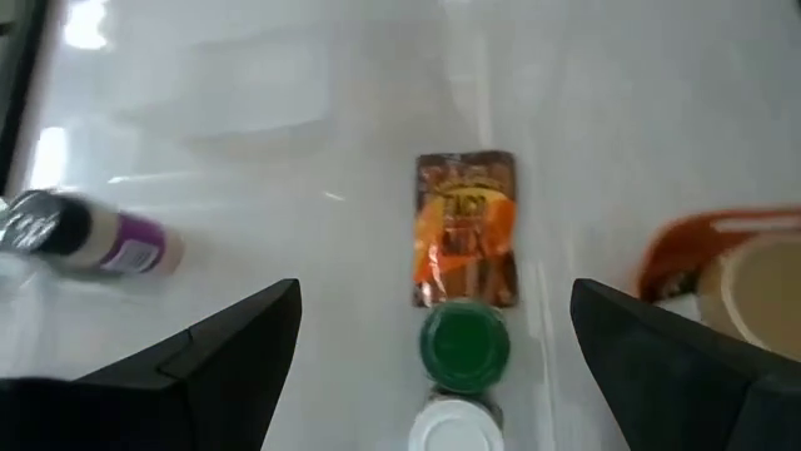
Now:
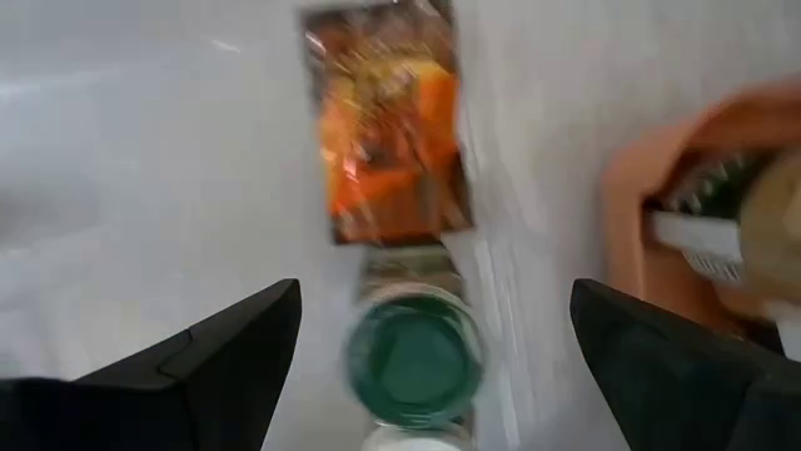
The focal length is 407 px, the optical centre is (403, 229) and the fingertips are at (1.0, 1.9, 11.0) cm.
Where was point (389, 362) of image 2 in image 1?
[444, 347]
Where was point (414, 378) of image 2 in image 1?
[462, 358]
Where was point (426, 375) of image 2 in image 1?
[469, 357]
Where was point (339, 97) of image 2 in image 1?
[434, 208]
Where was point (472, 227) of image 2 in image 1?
[517, 305]
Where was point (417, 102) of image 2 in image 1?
[486, 215]
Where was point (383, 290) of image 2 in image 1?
[441, 307]
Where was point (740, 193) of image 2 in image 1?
[699, 277]
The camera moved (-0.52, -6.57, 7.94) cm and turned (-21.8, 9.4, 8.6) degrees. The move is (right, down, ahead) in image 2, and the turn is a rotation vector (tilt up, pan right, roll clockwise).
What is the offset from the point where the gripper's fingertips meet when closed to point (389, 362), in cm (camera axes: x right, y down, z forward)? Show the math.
Match in image 1: (444, 347)
Lens distortion: small
Without the rotation = (444, 347) rotated by (21.8, -9.4, -8.6) degrees = (381, 187)
Parallax in y = 187 - 362 = -175 px
Pixels from centre = 187 - 229 = -42 px
Depth = (focal length * move down - pixels from centre * move ahead) / parallax = (407 * (-6.57) - (-42) * 7.94) / (-175) = (-2673.99 - (-333.48)) / (-175) = -2340.51 / (-175) = 13.4 cm
Right of the camera = (x - centre x) * depth / focal length = (389 - 403) * 13.4 / 407 = -0.5 cm
Down from the camera = (y - centre y) * depth / focal length = (362 - 229) * 13.4 / 407 = 4.4 cm
Offset = (right, down, depth) - fingertips = (-0.5, 4.4, 13.4) - (1.0, 1.9, 11.0) = (-1.5, 2.5, 2.4) cm
Is that point where the fingertips would close? no
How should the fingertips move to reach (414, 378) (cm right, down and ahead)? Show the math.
Match in image 1: (462, 358)
Lens distortion: small
Without the rotation = (462, 358) rotated by (21.8, -9.4, -8.6) degrees = (399, 194)
Parallax in y = 194 - 378 = -184 px
Pixels from centre = 194 - 229 = -35 px
Depth = (focal length * move down - pixels from centre * move ahead) / parallax = (407 * (-6.57) - (-35) * 7.94) / (-184) = (-2673.99 - (-277.9)) / (-184) = -2396.09 / (-184) = 13.0 cm
Right of the camera = (x - centre x) * depth / focal length = (414 - 403) * 13.0 / 407 = 0.4 cm
Down from the camera = (y - centre y) * depth / focal length = (378 - 229) * 13.0 / 407 = 4.8 cm
Offset = (right, down, depth) - fingertips = (0.4, 4.8, 13.0) - (1.0, 1.9, 11.0) = (-0.6, 2.9, 2.0) cm
Is that point where the fingertips would close? no
